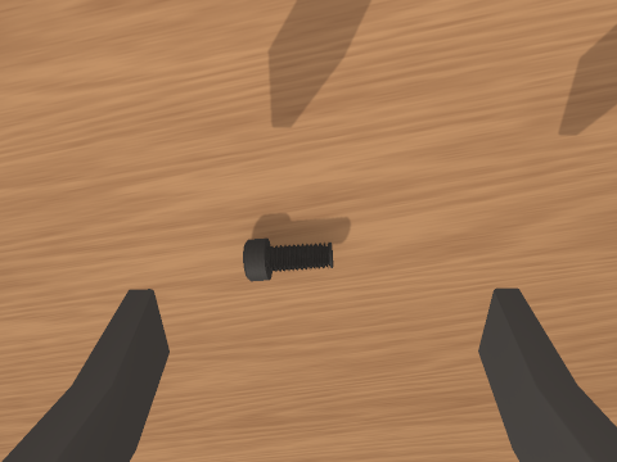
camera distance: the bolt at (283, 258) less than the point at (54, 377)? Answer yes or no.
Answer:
yes
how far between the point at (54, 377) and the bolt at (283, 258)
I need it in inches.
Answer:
about 5.4 inches
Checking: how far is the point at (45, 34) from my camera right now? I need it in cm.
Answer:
about 14.8 centimeters
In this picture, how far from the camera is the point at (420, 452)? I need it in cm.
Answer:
about 25.0 centimeters
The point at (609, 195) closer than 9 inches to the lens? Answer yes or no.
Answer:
yes
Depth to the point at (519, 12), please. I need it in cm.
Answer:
about 13.7 centimeters
